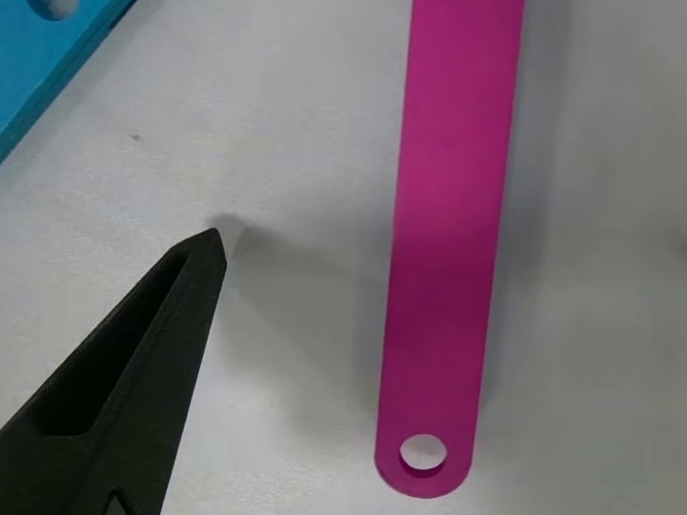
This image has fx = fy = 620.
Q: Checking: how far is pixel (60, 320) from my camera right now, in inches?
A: 5.7
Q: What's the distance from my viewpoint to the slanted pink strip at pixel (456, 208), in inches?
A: 4.5
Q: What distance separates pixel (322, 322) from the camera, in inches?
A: 5.4
